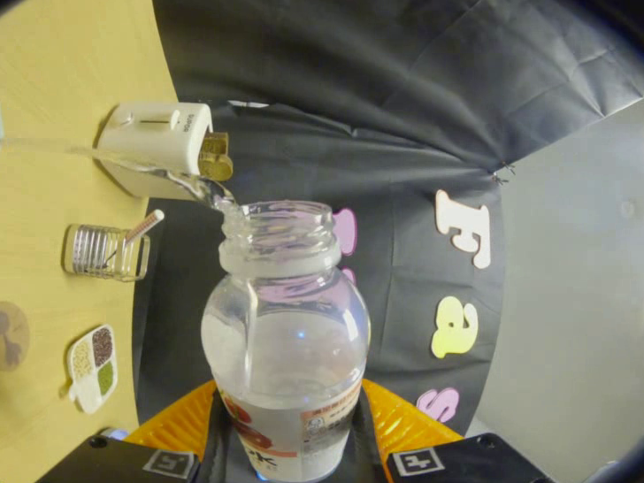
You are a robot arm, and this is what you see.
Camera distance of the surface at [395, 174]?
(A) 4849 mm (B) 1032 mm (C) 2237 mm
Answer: (B)
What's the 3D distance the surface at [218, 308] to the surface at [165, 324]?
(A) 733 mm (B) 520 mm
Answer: (A)
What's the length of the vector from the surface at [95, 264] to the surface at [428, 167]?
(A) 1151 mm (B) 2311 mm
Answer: (A)
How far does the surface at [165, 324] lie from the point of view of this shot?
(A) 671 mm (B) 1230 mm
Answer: (A)
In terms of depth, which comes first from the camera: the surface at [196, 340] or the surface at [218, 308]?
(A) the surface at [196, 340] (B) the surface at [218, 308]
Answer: (B)
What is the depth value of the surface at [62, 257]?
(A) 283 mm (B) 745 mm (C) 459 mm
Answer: (A)
